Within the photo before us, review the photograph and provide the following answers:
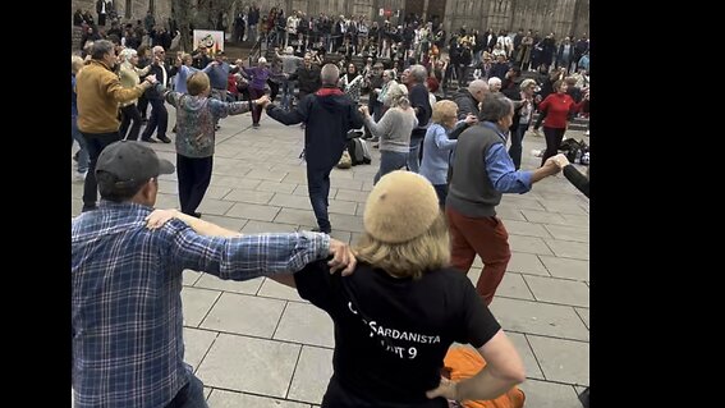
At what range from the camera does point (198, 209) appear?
20.9ft

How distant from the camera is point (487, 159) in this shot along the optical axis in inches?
137

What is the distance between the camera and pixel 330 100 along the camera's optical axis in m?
5.42

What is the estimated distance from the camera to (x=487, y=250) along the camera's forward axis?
3814 millimetres

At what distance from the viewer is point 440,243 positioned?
1.71 metres

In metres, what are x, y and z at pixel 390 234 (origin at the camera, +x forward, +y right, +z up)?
(1.65, 0.08, -0.09)

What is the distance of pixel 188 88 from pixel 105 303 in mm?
3713

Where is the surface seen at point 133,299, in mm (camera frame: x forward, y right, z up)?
(1759, -734, -305)

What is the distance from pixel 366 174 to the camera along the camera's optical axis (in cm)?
888

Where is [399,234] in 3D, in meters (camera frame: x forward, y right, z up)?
(1.65, 0.11, -0.09)

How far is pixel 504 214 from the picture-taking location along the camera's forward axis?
24.8 ft

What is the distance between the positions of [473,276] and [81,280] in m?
4.03

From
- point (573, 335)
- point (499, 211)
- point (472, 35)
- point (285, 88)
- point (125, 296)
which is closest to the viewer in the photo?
point (125, 296)

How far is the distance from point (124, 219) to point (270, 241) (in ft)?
1.59

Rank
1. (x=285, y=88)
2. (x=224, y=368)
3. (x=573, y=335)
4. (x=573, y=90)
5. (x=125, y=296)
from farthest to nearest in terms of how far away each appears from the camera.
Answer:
(x=573, y=90) → (x=285, y=88) → (x=573, y=335) → (x=224, y=368) → (x=125, y=296)

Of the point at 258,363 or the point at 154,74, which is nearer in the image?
the point at 258,363

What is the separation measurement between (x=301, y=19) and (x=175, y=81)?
17.3m

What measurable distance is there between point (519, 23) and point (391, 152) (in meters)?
30.2

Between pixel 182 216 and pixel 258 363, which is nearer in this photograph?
pixel 182 216

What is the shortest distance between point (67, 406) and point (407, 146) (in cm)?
487

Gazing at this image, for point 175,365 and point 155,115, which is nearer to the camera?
point 175,365

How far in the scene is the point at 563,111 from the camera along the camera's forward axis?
870 cm

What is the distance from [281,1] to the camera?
31643 millimetres
